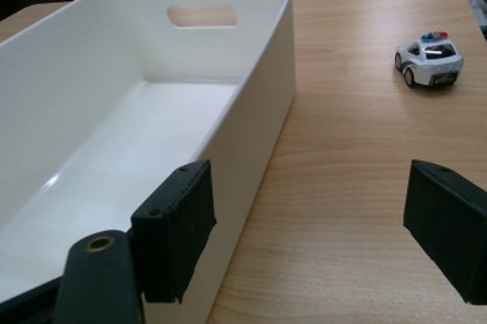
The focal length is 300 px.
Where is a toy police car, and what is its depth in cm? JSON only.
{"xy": [428, 58], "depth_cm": 23.8}
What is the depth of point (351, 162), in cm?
21.5
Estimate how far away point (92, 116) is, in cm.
28.0
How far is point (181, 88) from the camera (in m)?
0.311
